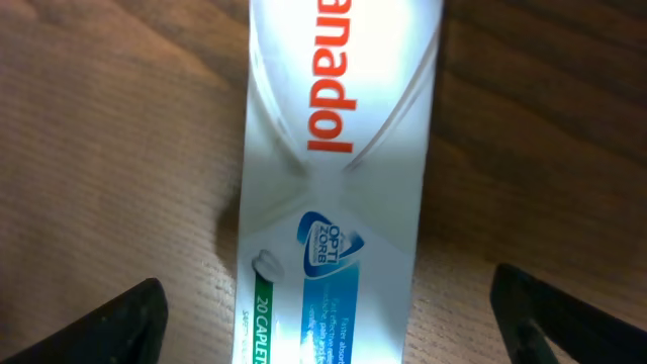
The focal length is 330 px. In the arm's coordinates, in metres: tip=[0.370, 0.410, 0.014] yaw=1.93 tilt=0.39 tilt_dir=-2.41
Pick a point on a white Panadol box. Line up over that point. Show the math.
White Panadol box: at (342, 52)
Going straight down, the gripper lands at: (319, 301)
Error right in the image ≈ 0.007 m
Error up in the image ≈ 0.067 m
Image right, in the arm's axes = (cos(yaw), sin(yaw)) = (cos(1.93), sin(1.93)) = (-0.352, 0.936)
Image up, in the arm's axes = (-sin(yaw), cos(yaw)) = (-0.936, -0.352)
Move = error right × image right + error up × image up = 0.007 × (-0.352, 0.936) + 0.067 × (-0.936, -0.352) = (-0.065, -0.017) m
New position = tip + move = (0.370, 0.410) + (-0.065, -0.017) = (0.305, 0.393) m
Distance to move = √((-0.065)² + (-0.017)²) = 0.067 m
Lined up to begin with (within 0.02 m)? 0.067 ≥ 0.02, so no
